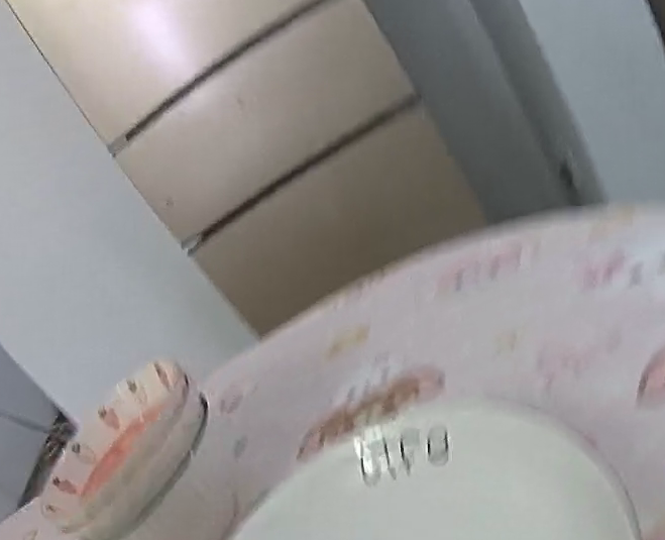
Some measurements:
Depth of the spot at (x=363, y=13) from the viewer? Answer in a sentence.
The distance between the lens and the spot at (x=363, y=13) is 999 millimetres.

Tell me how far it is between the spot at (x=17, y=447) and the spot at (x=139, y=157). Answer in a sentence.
The Euclidean distance from the spot at (x=17, y=447) to the spot at (x=139, y=157) measures 2598 millimetres.

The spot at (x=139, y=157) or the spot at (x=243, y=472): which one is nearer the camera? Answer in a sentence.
Measured from the camera, the closer of the spot at (x=139, y=157) and the spot at (x=243, y=472) is the spot at (x=243, y=472).

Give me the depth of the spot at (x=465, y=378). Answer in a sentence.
From where the picture was taken, the spot at (x=465, y=378) is about 325 millimetres away.

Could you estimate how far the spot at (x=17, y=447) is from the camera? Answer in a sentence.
Judging by eye, the spot at (x=17, y=447) is 3008 millimetres from the camera.

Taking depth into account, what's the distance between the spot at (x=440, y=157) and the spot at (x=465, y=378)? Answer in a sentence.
The distance separating the spot at (x=440, y=157) and the spot at (x=465, y=378) is roughly 826 millimetres.

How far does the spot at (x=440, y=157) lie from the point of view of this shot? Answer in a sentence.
In camera coordinates, the spot at (x=440, y=157) has a depth of 1100 millimetres.

